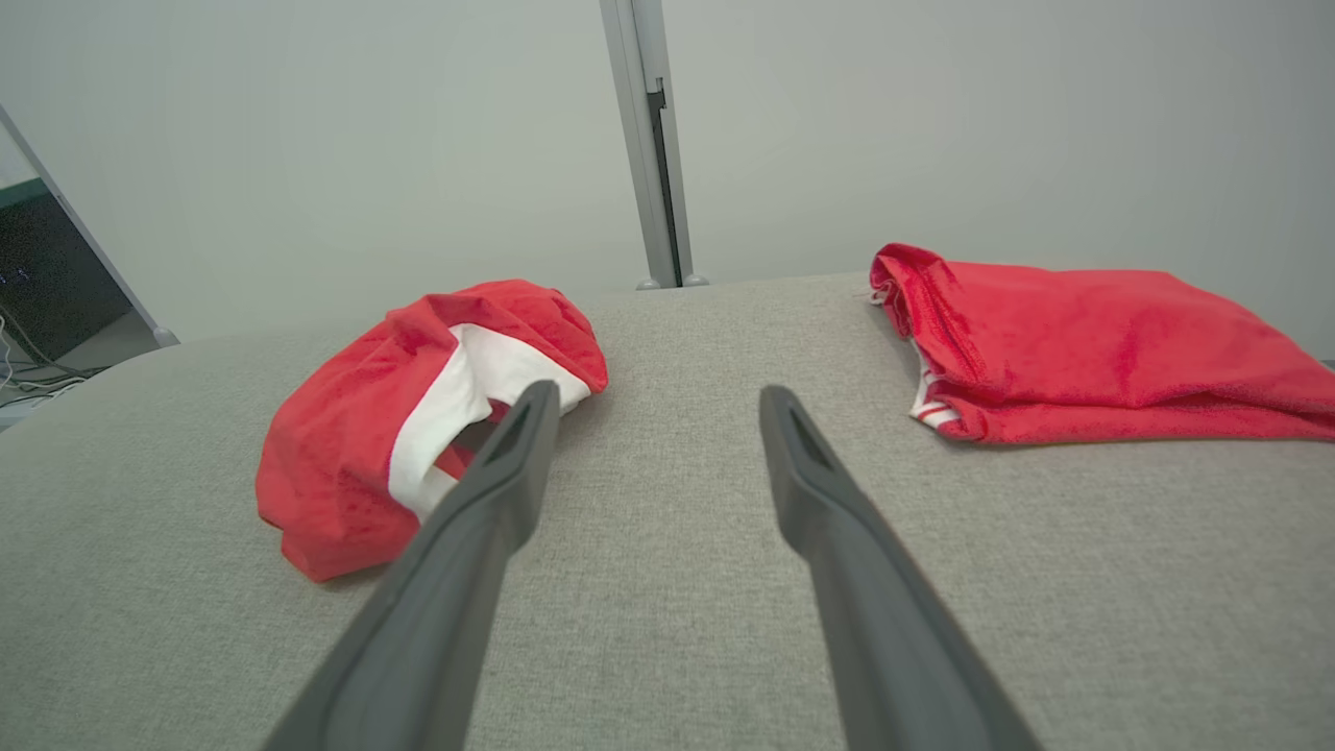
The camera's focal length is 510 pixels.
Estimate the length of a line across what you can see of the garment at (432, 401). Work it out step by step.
Actual span: about 17.5 cm
Opposite edges: (277, 527), (562, 297)
Span in pixels = sqrt((562 - 277)^2 + (527 - 297)^2) = 366 px
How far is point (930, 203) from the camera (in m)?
0.63
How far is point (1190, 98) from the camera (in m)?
0.52
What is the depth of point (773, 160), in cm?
62.9
